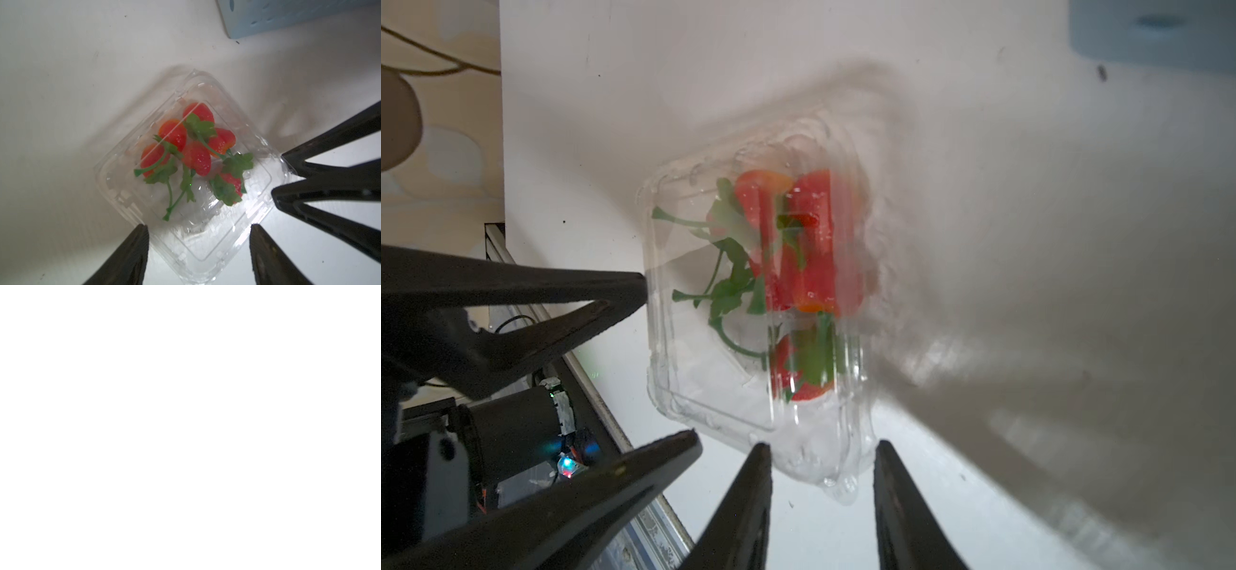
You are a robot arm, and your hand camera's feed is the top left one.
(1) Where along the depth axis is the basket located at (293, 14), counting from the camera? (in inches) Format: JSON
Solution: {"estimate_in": 5.3}
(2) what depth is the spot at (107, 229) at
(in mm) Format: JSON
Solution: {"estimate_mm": 131}
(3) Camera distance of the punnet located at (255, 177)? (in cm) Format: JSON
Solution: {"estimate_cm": 13.8}
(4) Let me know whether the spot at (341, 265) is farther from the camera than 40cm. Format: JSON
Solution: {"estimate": false}
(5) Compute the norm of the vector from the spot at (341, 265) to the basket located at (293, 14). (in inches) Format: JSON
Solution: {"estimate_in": 9.2}
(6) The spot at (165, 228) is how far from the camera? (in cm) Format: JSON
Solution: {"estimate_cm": 13.0}
